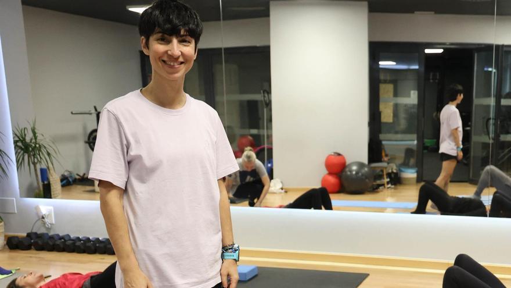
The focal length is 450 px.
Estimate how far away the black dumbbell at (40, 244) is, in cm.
383.2
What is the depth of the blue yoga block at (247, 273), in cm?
300.2
